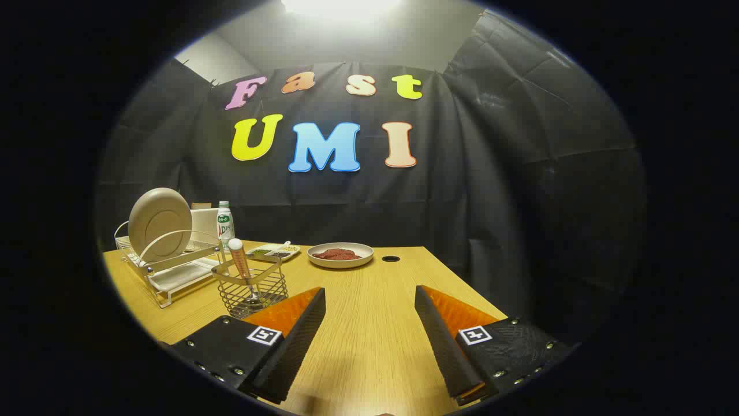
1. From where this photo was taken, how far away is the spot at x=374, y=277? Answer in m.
0.422
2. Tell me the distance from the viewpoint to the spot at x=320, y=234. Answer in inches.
33.9
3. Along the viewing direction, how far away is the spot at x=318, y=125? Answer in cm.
83.5
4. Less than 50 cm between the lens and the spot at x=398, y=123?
no
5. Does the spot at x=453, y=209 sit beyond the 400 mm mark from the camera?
yes
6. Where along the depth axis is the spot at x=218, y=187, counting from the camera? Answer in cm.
73.9
